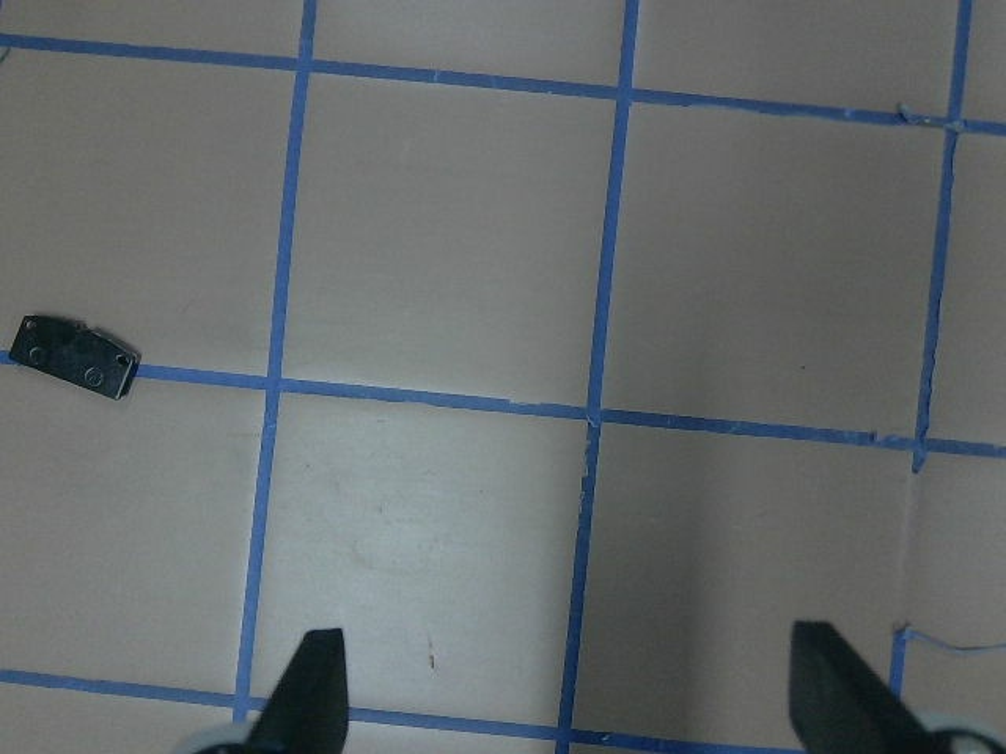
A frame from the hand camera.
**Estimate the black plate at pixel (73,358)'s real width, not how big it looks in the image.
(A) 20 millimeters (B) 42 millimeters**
(B) 42 millimeters

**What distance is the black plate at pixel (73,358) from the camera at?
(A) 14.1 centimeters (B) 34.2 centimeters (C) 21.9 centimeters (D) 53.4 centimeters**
(D) 53.4 centimeters

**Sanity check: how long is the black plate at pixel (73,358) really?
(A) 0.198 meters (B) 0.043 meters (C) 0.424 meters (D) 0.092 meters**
(D) 0.092 meters

